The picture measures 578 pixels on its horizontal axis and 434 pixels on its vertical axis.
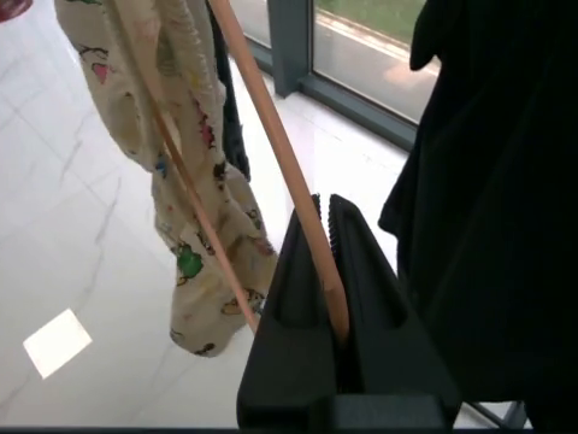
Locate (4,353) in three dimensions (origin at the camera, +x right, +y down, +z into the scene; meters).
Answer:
(-0.833, 0.400, 1.129)

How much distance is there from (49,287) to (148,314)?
35.4 cm

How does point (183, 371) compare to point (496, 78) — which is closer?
point (496, 78)

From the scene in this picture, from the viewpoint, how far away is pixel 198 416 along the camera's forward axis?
1014 millimetres

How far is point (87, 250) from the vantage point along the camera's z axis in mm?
1342

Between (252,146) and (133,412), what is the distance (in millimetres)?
1059

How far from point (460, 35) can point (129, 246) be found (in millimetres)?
1210

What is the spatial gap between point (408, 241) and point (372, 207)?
72.0 centimetres

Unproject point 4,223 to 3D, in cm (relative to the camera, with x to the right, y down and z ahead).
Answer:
(-105.0, 2.4, 142.6)

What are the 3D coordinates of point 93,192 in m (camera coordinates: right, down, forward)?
(-0.757, -0.096, 1.507)

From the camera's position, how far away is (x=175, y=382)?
106.7 cm

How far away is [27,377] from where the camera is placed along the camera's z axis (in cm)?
108.4

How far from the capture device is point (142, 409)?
102.7 cm

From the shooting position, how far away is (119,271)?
4.238ft

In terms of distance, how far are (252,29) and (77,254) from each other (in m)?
1.370

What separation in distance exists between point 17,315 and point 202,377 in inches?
24.99

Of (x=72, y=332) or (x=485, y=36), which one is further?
(x=72, y=332)

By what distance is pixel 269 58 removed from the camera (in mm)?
1928

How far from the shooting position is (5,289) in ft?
4.137

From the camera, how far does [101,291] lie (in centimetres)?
124.5

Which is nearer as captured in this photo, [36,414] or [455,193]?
[455,193]
